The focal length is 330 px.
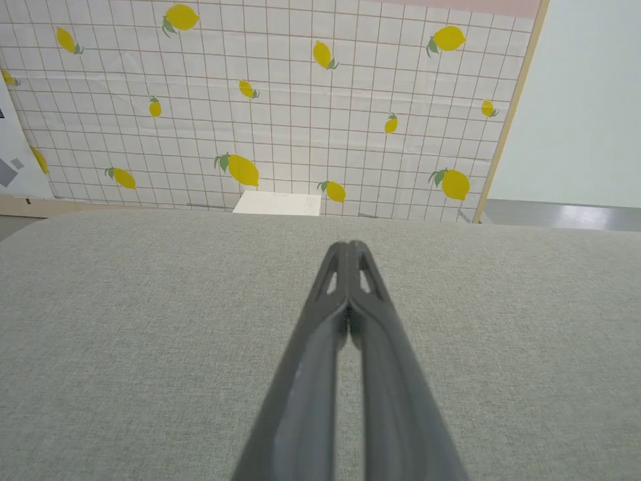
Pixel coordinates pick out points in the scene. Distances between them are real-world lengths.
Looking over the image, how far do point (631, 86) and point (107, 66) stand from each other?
1.431m

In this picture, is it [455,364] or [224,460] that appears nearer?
[224,460]

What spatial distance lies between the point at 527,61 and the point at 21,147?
1.342 meters

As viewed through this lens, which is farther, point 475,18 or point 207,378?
point 475,18

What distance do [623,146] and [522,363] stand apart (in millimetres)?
1175

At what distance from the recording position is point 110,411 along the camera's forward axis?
204mm

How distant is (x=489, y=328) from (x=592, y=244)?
253 mm

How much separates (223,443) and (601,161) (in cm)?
132.7

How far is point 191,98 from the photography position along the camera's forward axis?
79.7 cm

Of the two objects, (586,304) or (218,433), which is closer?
(218,433)

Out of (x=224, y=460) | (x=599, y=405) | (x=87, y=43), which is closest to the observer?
(x=224, y=460)

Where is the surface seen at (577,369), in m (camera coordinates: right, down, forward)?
(0.191, 0.096, 0.229)

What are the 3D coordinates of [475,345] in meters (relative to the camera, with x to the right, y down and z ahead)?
(0.119, 0.080, 0.246)

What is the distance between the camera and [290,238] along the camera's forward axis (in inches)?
14.45

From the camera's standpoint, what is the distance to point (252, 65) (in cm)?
74.8

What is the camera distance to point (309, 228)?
392mm

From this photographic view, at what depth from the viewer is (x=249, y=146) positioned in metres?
0.862

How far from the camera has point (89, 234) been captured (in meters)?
0.374

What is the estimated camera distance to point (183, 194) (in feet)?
3.150

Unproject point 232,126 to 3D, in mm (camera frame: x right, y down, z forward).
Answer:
(-226, -295, 833)

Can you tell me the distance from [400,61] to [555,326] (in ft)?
2.209

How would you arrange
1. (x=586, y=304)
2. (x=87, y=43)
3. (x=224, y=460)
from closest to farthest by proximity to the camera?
(x=224, y=460), (x=586, y=304), (x=87, y=43)

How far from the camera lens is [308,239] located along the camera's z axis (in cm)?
36.7
